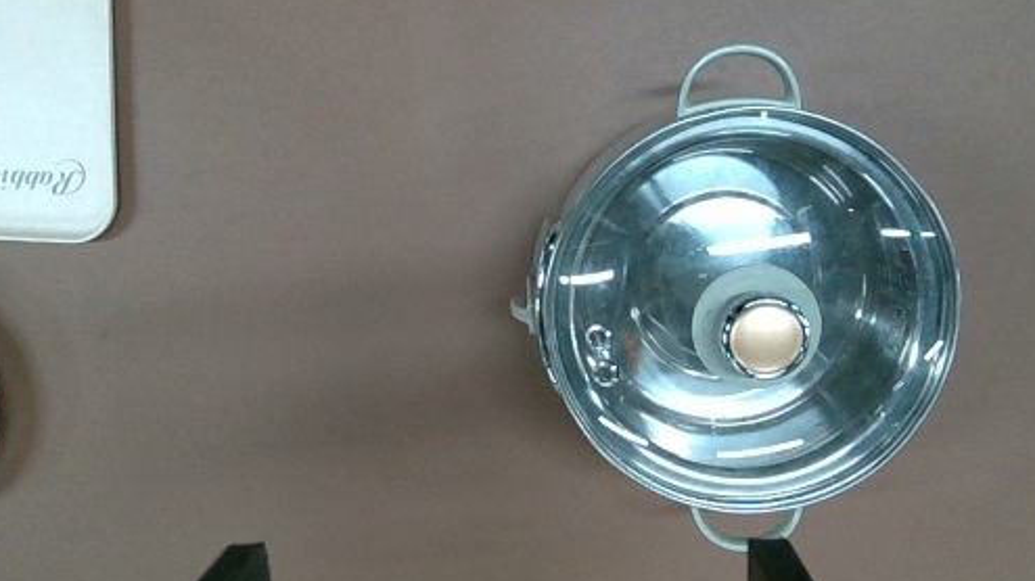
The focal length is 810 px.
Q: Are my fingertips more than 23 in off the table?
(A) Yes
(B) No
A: B
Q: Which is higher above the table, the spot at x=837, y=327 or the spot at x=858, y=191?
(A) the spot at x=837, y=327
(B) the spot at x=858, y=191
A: B
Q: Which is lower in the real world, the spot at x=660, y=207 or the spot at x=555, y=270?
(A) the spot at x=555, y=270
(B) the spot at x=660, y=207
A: B
